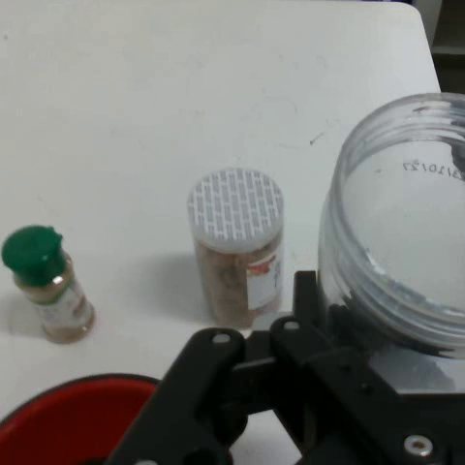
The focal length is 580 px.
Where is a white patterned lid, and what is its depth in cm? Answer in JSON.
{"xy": [237, 243], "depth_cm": 37.3}
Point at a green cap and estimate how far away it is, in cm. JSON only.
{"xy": [44, 281], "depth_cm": 38.9}
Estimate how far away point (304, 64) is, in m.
0.675
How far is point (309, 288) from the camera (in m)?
0.173
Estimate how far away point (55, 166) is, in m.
0.562
